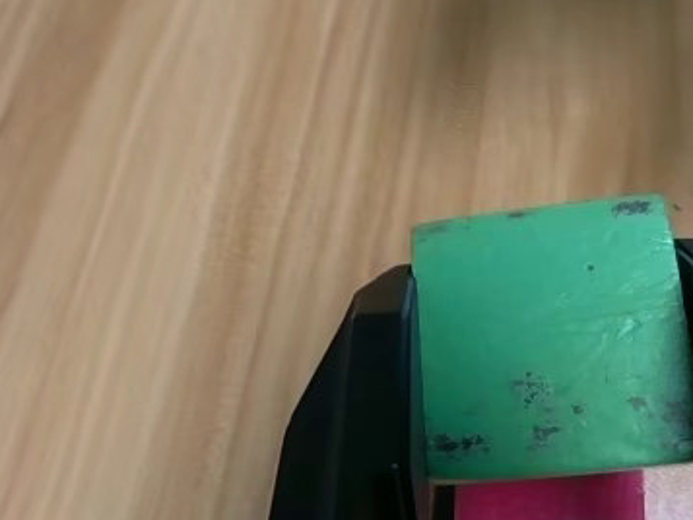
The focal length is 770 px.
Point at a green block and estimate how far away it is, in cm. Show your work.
Position in the image: (556, 357)
Edge pixels: (536, 210), (567, 474)
Size in pixels = √((567 − 536)² + (474 − 210)²) = 266 px
True size ≈ 4.1 cm
Distance = focal length × true size ÷ size in pixels = 770 × 4.1 ÷ 266 = 11.9 cm
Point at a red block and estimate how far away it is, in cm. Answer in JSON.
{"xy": [565, 509], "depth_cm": 14.1}
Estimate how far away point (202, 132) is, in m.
0.25
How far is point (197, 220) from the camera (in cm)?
23.6
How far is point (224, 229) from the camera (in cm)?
23.4
